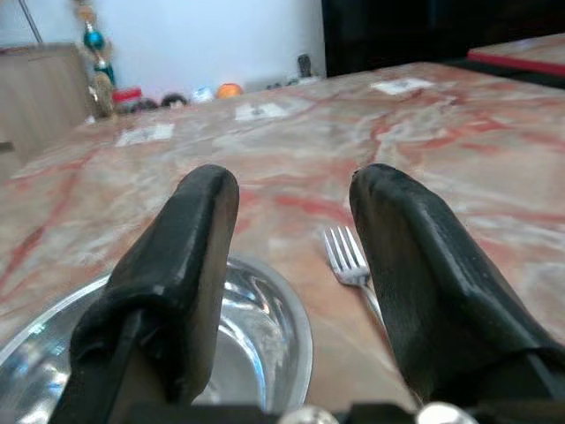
Operator: Estimate the camera's range to the fork at x=346, y=254.
1) 1105 millimeters
2) 269 millimeters
3) 431 millimeters
4) 690 millimeters
Robot: 2
Operator: Estimate the camera's range to the spot at x=479, y=236.
1) 157 millimeters
2) 271 millimeters
3) 91 millimeters
4) 468 millimeters
Robot: 2
Operator: Estimate the camera's range to the spot at x=517, y=47.
1) 3517 millimeters
2) 866 millimeters
3) 1745 millimeters
4) 7089 millimeters
Robot: 2
Operator: Estimate the camera's range to the spot at x=285, y=325.
1) 22 millimeters
2) 43 millimeters
3) 85 millimeters
4) 168 millimeters
Robot: 4
